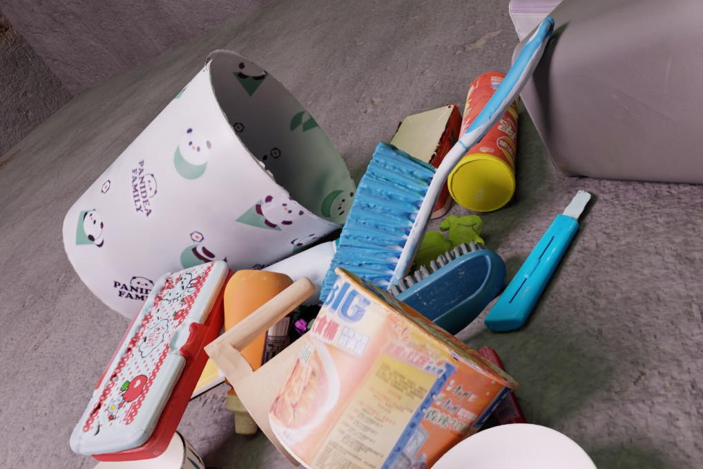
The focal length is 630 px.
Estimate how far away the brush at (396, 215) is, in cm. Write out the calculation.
Opposite edges: (546, 17), (377, 287)
Real size across the line of sight ≈ 29.0 cm
Size in the image = √((546 - 377)² + (287 - 17)²) = 319 px
Depth = focal length · real size / size in the image = 630 · 29.0 / 319 = 57.3 cm
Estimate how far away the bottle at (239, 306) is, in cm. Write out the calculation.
Opposite edges: (259, 269), (254, 434)
Real size across the line of sight ≈ 15.3 cm
Size in the image = √((259 - 254)² + (434 - 269)²) = 165 px
Depth = focal length · real size / size in the image = 630 · 15.3 / 165 = 58.4 cm
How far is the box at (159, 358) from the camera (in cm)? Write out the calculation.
Opposite edges: (209, 262), (103, 454)
Real size across the line of sight ≈ 19.6 cm
Size in the image = √((209 - 103)² + (454 - 262)²) = 219 px
Depth = focal length · real size / size in the image = 630 · 19.6 / 219 = 56.4 cm
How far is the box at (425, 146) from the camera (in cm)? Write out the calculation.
Opposite edges: (447, 104), (432, 218)
Real size across the line of sight ≈ 14.1 cm
Size in the image = √((447 - 432)² + (218 - 104)²) = 115 px
Depth = focal length · real size / size in the image = 630 · 14.1 / 115 = 77.2 cm
